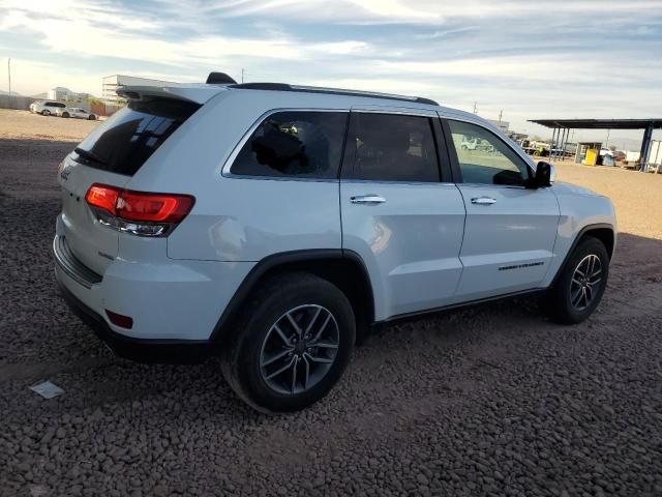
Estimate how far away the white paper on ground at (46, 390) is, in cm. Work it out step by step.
Opposite edges: (30, 387), (64, 391)
Physical size ≈ 20.1 cm
Size in pixels = √((64 - 30)² + (391 - 387)²) = 34 px
Focal length ≈ 570 px
Distance from the camera = focal length × physical size / size in pixels = 570 × 20.1 / 34 = 337.0 cm
